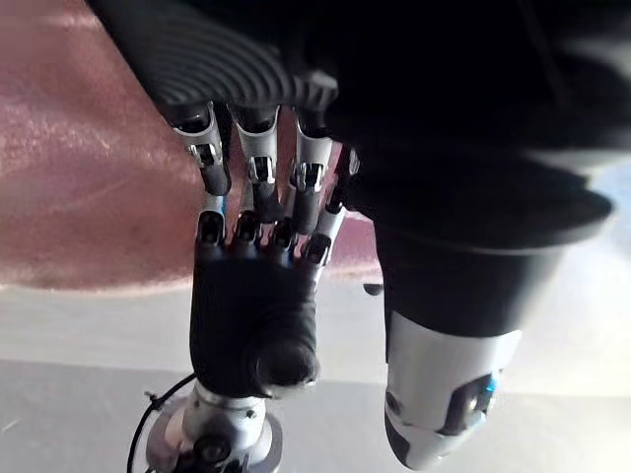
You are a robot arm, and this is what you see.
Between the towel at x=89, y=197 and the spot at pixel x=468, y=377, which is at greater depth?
Farther: the towel at x=89, y=197
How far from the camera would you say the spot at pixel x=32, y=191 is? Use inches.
6.8 inches, roughly.
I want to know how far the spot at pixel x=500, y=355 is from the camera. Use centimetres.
About 7.4 centimetres.
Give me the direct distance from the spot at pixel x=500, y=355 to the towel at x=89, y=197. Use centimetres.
22.5 centimetres or so.
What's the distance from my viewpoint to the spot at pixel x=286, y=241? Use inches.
6.7 inches from the camera.
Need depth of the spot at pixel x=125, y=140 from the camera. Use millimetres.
Close to 173 millimetres.
